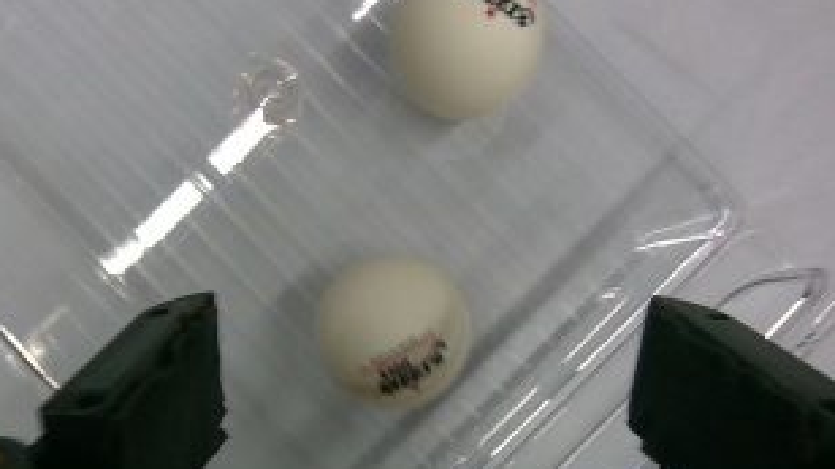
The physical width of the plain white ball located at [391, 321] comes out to 4.1 centimetres.
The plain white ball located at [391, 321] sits 15.1 centimetres from the camera.
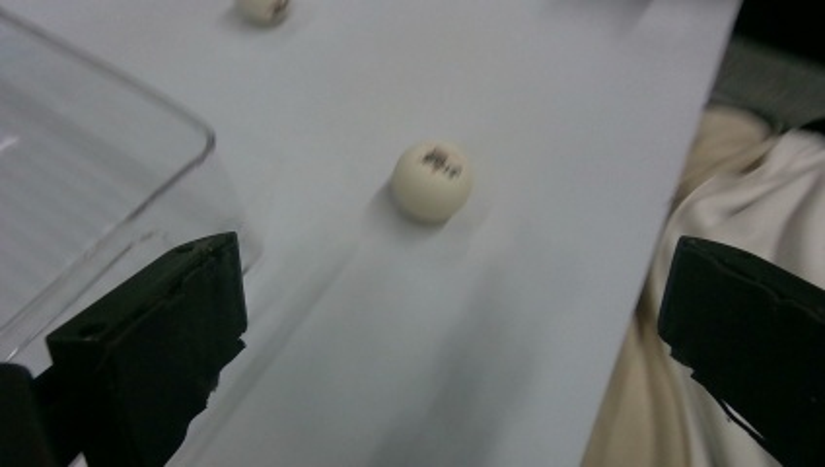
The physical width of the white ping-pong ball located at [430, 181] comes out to 4.0 centimetres.
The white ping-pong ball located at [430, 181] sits 19.6 centimetres from the camera.
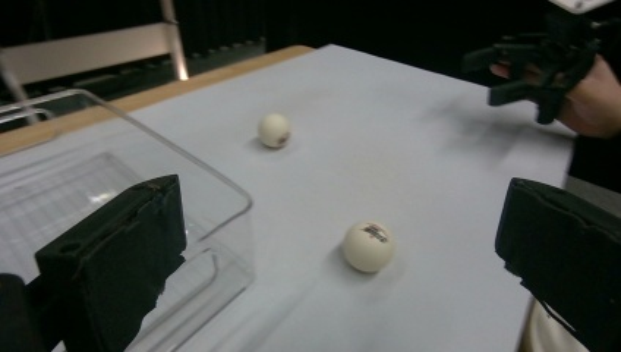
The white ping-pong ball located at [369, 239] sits 23.6 centimetres from the camera.
